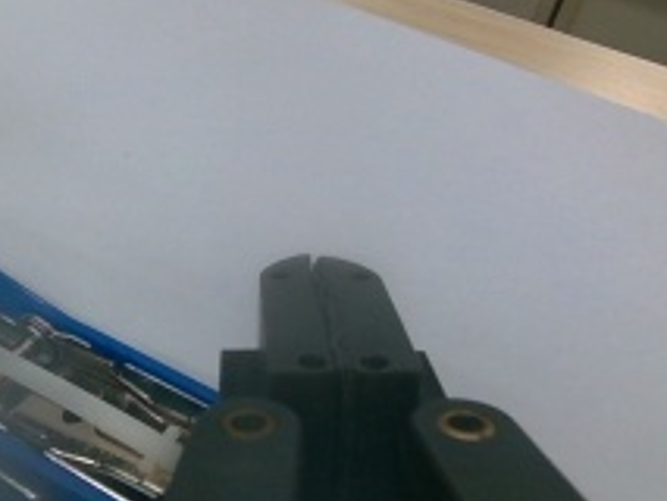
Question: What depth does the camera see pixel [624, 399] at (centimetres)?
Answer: 16.8cm

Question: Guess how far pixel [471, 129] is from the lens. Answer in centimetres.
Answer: 24.2cm

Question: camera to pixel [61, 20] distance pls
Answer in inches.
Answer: 9.8in

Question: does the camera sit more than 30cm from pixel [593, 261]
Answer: No

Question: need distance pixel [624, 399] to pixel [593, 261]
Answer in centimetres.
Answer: 4.8cm

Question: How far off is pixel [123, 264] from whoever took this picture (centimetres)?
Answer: 16.7cm

